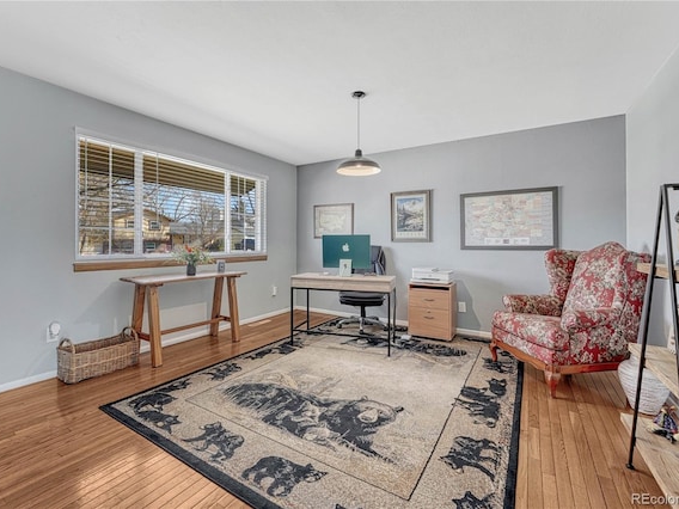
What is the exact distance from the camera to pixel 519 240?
12.7 ft

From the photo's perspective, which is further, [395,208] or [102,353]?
[395,208]

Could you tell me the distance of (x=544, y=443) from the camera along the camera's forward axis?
189 cm

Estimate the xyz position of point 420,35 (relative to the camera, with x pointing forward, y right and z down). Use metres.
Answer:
(2.08, 0.50, -1.38)

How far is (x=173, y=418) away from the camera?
206cm

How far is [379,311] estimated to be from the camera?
483 centimetres

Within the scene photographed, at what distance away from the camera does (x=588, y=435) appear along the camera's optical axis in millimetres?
1972

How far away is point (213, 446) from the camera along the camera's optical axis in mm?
1806

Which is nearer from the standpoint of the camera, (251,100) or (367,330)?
(251,100)

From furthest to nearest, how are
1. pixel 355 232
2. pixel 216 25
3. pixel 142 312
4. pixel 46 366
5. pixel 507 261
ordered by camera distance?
1. pixel 355 232
2. pixel 507 261
3. pixel 142 312
4. pixel 46 366
5. pixel 216 25

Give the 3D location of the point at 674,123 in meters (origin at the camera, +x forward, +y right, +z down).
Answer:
(2.40, 2.34, -0.92)

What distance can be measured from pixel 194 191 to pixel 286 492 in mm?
3397

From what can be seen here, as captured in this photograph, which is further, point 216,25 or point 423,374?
point 423,374

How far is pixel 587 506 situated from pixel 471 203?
10.5 feet

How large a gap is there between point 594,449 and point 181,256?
358cm

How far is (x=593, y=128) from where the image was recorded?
3.52 m

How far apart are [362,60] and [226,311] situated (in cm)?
329

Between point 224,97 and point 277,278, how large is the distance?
2.87 m

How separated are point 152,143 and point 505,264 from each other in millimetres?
4170

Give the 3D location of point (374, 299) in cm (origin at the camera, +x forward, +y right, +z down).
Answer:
(394, 41, 54)

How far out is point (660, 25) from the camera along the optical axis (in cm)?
205

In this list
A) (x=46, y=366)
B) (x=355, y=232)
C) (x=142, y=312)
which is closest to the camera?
(x=46, y=366)

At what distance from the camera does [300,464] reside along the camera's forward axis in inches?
65.9
